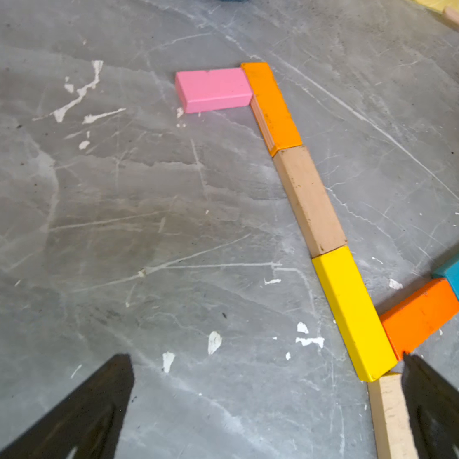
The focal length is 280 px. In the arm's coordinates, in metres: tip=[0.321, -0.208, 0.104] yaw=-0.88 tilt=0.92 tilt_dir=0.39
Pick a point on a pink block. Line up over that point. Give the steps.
Pink block: pixel (208, 90)
Going straight down, the gripper lands at: (209, 354)
Error right in the image: about -0.017 m
Error up in the image: about 0.187 m
Image right, in the arm's axes = (cos(yaw), sin(yaw)) = (cos(-0.88), sin(-0.88)) = (0.637, -0.771)
Image up, in the arm's axes = (-sin(yaw), cos(yaw)) = (0.771, 0.637)
Move = error right * image right + error up * image up = -0.017 * (0.637, -0.771) + 0.187 * (0.771, 0.637) = (0.133, 0.132) m
Goal = tip + move = (0.321, -0.208) + (0.133, 0.132) = (0.454, -0.076) m
Length of the move = sqrt(0.133^2 + 0.132^2) = 0.187 m
Already lined up (within 0.02 m)? 0.187 >= 0.02, so no
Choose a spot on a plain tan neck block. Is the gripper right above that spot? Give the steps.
Plain tan neck block: pixel (323, 234)
Going straight down, the gripper lands at: (209, 354)
Error right in the image: about 0.084 m
Error up in the image: about 0.081 m
Image right, in the arm's axes = (cos(yaw), sin(yaw)) = (cos(-0.88), sin(-0.88)) = (0.637, -0.771)
Image up, in the arm's axes = (-sin(yaw), cos(yaw)) = (0.771, 0.637)
Move = error right * image right + error up * image up = 0.084 * (0.637, -0.771) + 0.081 * (0.771, 0.637) = (0.116, -0.013) m
Goal = tip + move = (0.321, -0.208) + (0.116, -0.013) = (0.437, -0.221) m
Length of the move = sqrt(0.116^2 + (-0.013)^2) = 0.117 m
Lined up (within 0.02 m)? 0.117 >= 0.02, so no
